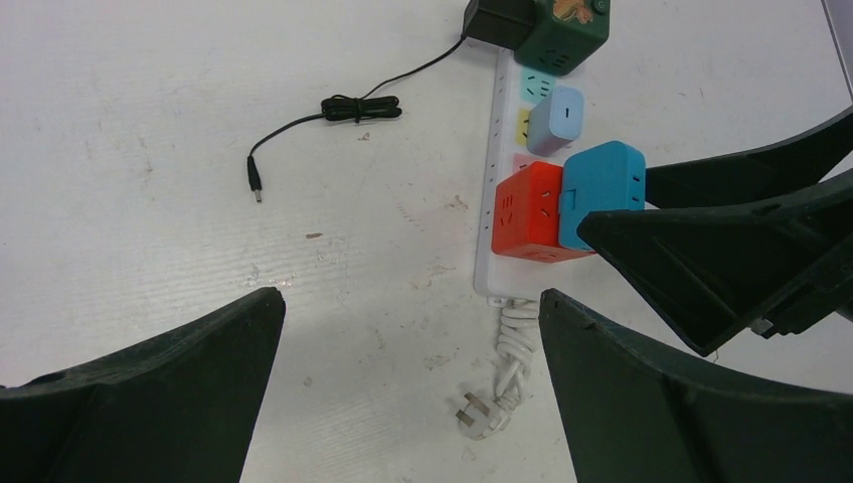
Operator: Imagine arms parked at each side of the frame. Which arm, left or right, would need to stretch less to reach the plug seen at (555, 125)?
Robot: Right.
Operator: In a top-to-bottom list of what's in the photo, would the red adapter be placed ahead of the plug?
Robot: No.
